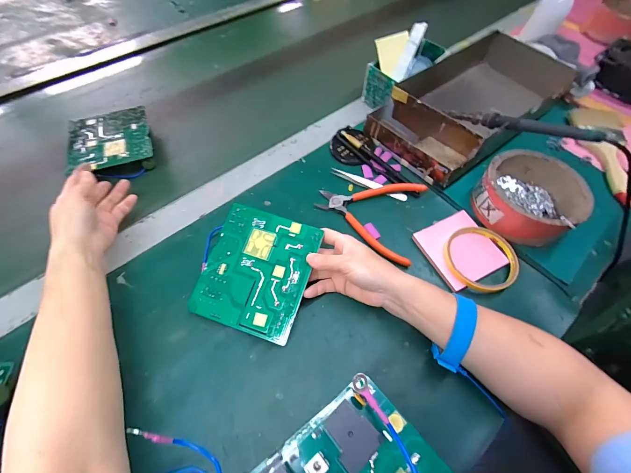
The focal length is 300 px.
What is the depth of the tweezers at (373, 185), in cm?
43.1
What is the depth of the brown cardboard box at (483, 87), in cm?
48.5
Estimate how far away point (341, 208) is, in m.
0.395
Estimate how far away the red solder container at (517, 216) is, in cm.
39.8
